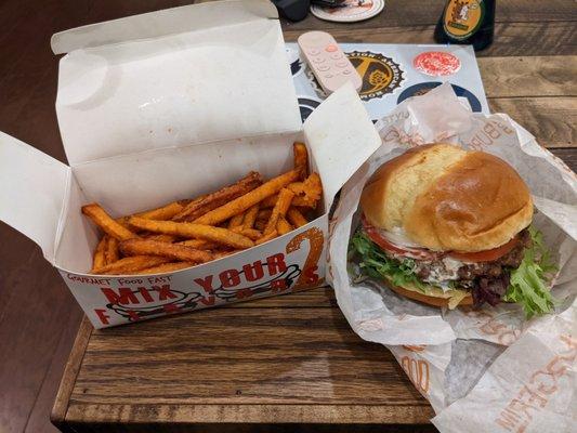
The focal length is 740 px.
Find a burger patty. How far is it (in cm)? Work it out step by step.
Pixel: (476, 273)
Opposite edges: (419, 278), (520, 264)
Apparent size = sqrt((520 - 419)^2 + (278 - 264)^2) = 102 px
Physical size: about 6.8 cm
Distance from the camera = focal length * physical size / apparent size = 740 * 6.8 / 102 = 49.3 cm
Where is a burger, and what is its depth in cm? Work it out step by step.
Pixel: (453, 232)
Opposite edges: (364, 193), (550, 273)
Apparent size = sqrt((550 - 364)^2 + (273 - 193)^2) = 202 px
Physical size: about 13.6 cm
Distance from the camera = focal length * physical size / apparent size = 740 * 13.6 / 202 = 49.8 cm
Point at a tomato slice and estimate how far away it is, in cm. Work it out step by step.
Pixel: (395, 247)
Opposite edges: (363, 227), (434, 259)
Apparent size = sqrt((434 - 363)^2 + (259 - 227)^2) = 78 px
Physical size: about 5.3 cm
Distance from the camera = focal length * physical size / apparent size = 740 * 5.3 / 78 = 50.3 cm
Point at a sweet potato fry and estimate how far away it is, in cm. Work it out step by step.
Pixel: (193, 232)
Opposite edges: (129, 220), (253, 244)
Apparent size = sqrt((253 - 129)^2 + (244 - 220)^2) = 126 px
Physical size: about 8.5 cm
Distance from the camera = focal length * physical size / apparent size = 740 * 8.5 / 126 = 49.9 cm
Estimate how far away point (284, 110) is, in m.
0.532
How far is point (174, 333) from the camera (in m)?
0.506
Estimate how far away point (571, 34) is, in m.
0.733
